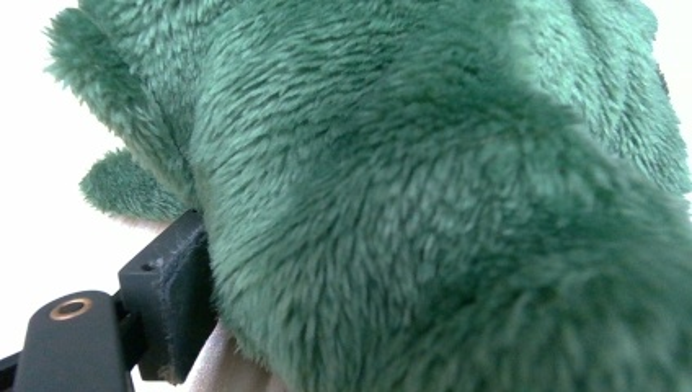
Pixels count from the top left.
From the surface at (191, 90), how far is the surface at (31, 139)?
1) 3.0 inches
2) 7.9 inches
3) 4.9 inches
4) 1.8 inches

1)

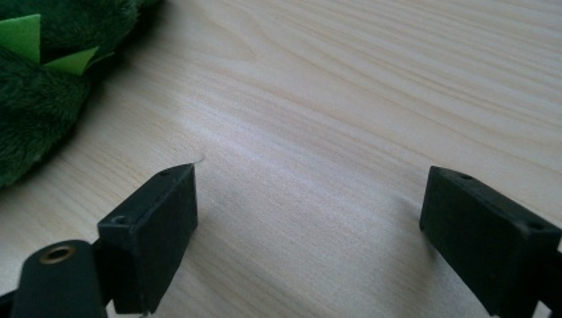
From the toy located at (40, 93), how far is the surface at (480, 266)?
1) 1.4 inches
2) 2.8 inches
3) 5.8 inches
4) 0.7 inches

3)

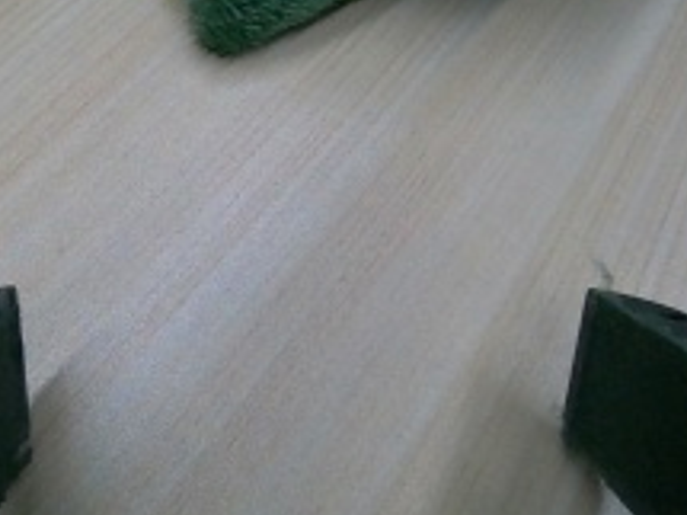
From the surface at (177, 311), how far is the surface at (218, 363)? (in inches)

0.4 inches.

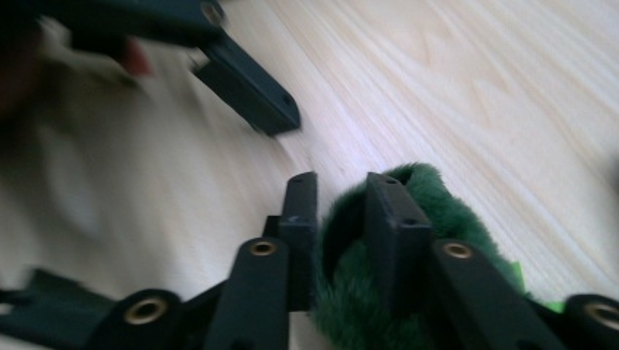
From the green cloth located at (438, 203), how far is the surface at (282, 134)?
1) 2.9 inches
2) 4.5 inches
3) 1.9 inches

1)

